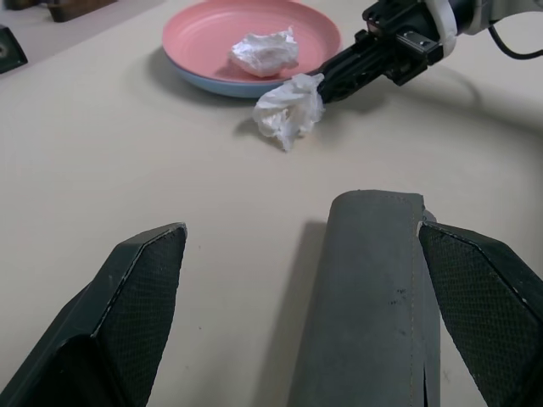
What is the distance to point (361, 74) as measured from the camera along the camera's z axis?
0.890 ft

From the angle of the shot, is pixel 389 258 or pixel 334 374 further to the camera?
pixel 389 258

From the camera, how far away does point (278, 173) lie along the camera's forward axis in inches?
10.08

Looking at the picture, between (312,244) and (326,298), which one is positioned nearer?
(326,298)

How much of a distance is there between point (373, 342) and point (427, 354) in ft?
0.07

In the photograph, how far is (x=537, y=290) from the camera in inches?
2.42

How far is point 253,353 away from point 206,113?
0.22m

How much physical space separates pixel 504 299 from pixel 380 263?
0.10 meters

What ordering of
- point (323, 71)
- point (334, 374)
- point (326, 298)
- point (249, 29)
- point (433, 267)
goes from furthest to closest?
1. point (249, 29)
2. point (323, 71)
3. point (326, 298)
4. point (334, 374)
5. point (433, 267)

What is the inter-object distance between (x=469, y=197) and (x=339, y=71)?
0.14 meters

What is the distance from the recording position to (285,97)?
11.07 inches

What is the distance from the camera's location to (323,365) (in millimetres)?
135

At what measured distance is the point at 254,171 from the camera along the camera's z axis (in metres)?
0.26

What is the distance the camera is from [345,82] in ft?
0.90

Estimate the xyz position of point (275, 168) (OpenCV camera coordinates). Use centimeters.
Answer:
(0.3, -2.8, 26.0)

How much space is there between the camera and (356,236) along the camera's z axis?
177mm

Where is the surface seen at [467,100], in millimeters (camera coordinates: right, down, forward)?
(191, -102, 323)

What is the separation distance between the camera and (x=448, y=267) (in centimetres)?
8.5

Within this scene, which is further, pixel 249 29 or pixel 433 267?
pixel 249 29

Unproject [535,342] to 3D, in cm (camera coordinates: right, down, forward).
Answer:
(4.6, 2.4, 5.7)

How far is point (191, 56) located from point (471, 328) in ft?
1.24

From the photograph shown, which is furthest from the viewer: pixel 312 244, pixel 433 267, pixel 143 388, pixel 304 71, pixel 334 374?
pixel 304 71
